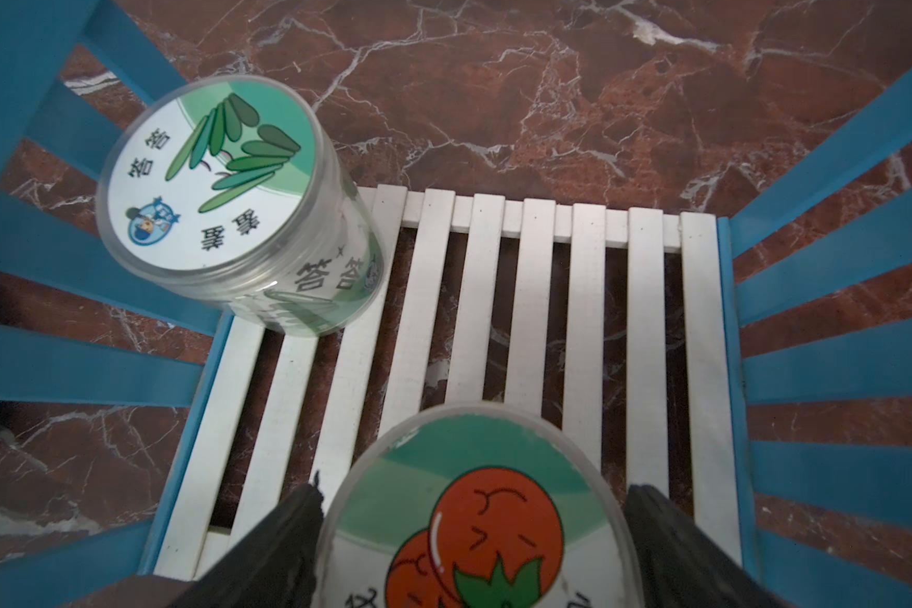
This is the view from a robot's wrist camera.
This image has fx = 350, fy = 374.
Input: Tell me the gap between the fingertips and the tomato-lidded seed container at (488, 524).
Output: Estimated at 8mm.
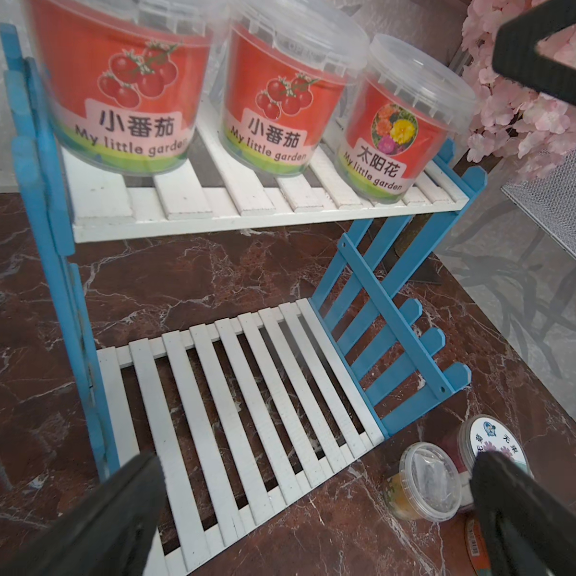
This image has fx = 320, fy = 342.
Input: Tell me the gap between the fingertips and the flower-label tub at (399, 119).
Output: Estimated at 166mm.
